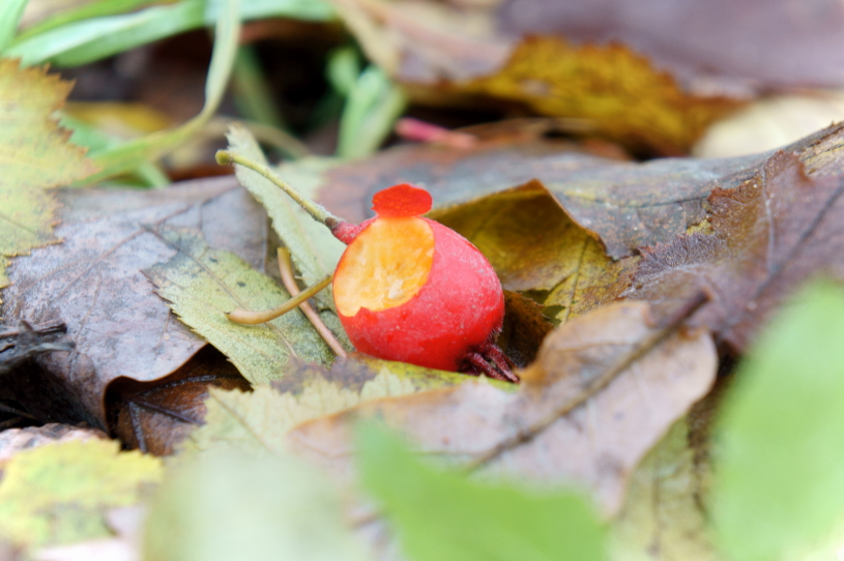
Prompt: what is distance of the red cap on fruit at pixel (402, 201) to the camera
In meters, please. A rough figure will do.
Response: Approx. 0.08m

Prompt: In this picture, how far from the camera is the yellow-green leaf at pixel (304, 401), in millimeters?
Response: Approx. 71mm

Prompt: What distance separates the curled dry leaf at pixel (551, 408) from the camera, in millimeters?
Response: Approx. 65mm

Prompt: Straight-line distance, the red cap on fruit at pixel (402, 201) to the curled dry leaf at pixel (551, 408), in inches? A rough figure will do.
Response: Approx. 1in

